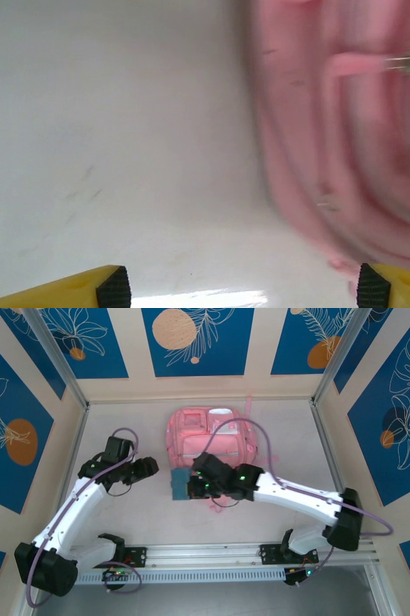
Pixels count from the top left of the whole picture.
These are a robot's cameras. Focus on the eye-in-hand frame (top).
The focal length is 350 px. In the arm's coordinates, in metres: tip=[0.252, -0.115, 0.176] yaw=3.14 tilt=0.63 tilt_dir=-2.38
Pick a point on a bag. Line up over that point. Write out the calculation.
Bag: at (397, 118)
Going straight down, the gripper lands at: (134, 199)
Error right in the picture ≈ 0.122 m
Error up in the picture ≈ 0.049 m
Picture right, in the arm's axes = (cos(yaw), sin(yaw)) = (cos(3.14), sin(3.14)) = (-1.000, 0.002)
Picture up, in the arm's axes = (-sin(yaw), cos(yaw)) = (-0.002, -1.000)
Move = error right * picture right + error up * picture up = 0.122 * (-1.000, 0.002) + 0.049 * (-0.002, -1.000) = (-0.122, -0.049) m
Goal = tip + move = (0.252, -0.115) + (-0.122, -0.049) = (0.130, -0.164) m
Distance to move = sqrt((-0.122)^2 + (-0.049)^2) = 0.131 m
Already lined up (within 0.02 m)? 0.131 >= 0.02, so no
